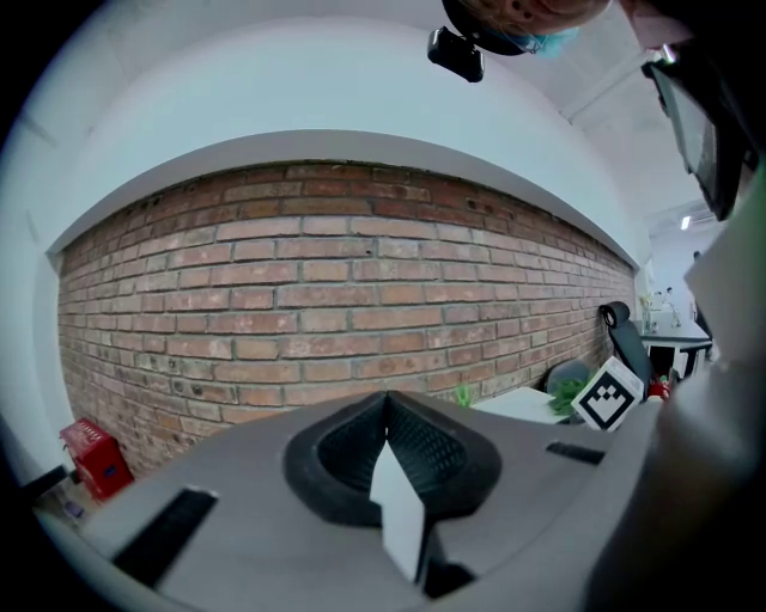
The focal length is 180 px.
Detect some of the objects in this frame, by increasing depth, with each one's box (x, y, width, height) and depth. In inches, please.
green potted plant: [454, 384, 21, 24], 14.6 in
white desk: [474, 387, 93, 37], 16.2 in

